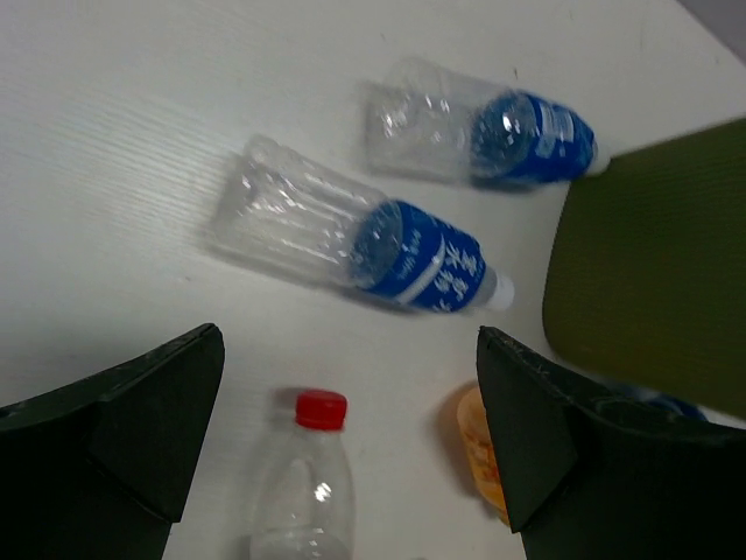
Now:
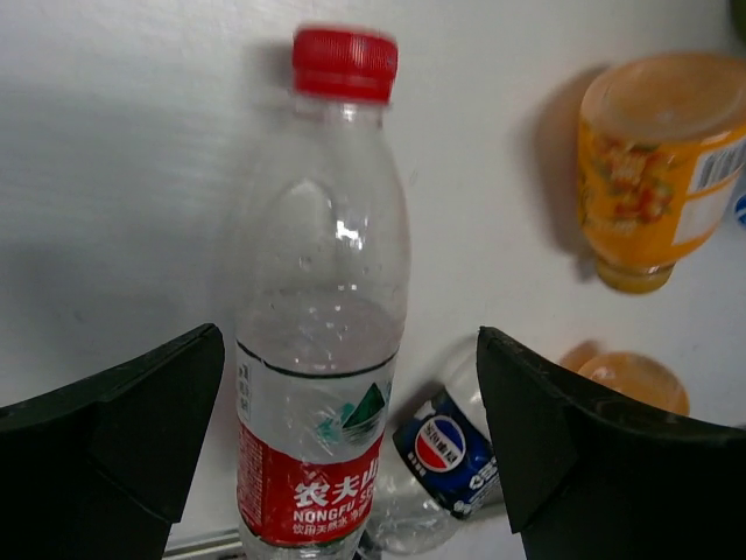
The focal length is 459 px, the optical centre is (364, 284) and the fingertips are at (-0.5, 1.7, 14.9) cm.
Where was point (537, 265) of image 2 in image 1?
[453, 507]
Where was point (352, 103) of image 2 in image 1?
[324, 432]
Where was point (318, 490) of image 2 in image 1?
out of view
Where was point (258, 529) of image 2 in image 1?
out of view
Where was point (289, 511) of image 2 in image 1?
out of view
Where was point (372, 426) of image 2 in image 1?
out of view
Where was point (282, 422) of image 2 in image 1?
out of view
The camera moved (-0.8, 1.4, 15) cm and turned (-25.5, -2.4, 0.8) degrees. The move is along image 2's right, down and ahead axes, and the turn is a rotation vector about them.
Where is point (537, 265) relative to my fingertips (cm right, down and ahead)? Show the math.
In image 1: (453, 507)
Lens distortion: small
Without the rotation = (453, 507) rotated by (25.5, 2.4, -0.8) degrees = (465, 287)
Disparity in x = 465 − 537 = -72 px
Pixels from centre = 465 − 364 = 101 px
Depth = (focal length × move right − pixels from centre × move ahead) ÷ disparity = (459 × (-0.8) − 101 × 15) ÷ (-72) = (-367.2 − 1515) ÷ (-72) = -1882.2 ÷ (-72) = 26.1 cm
Right of the camera = (x − centre x) × depth ÷ focal length = (537 − 364) × 26.1 ÷ 459 = 9.8 cm
Down from the camera = (y − centre y) × depth ÷ focal length = (265 − 284) × 26.1 ÷ 459 = -1.1 cm
From the fingertips = (right, down, depth) − fingertips = (9.8, -1.1, 26.1) − (-0.5, 1.7, 14.9) = (10.3, -2.8, 11.2) cm
Between the fingers? no
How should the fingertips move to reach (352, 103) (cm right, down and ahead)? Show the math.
In image 1: (324, 432)
Lens distortion: small
Without the rotation = (324, 432) rotated by (25.5, 2.4, -0.8) degrees = (345, 223)
Disparity in y = 223 − 103 = 120 px
Pixels from centre = 223 − 284 = -61 px
Depth = (focal length × move down − pixels from centre × move ahead) ÷ disparity = (459 × 1.4 − (-61) × 15) ÷ 120 = (642.6 − (-915)) ÷ 120 = 1557.6 ÷ 120 = 13.0 cm
Right of the camera = (x − centre x) × depth ÷ focal length = (352 − 364) × 13.0 ÷ 459 = -0.3 cm
Down from the camera = (y − centre y) × depth ÷ focal length = (103 − 284) × 13.0 ÷ 459 = -5.1 cm
From the fingertips = (right, down, depth) − fingertips = (-0.3, -5.1, 13.0) − (-0.5, 1.7, 14.9) = (0.2, -6.8, -1.9) cm
Between the fingers? no
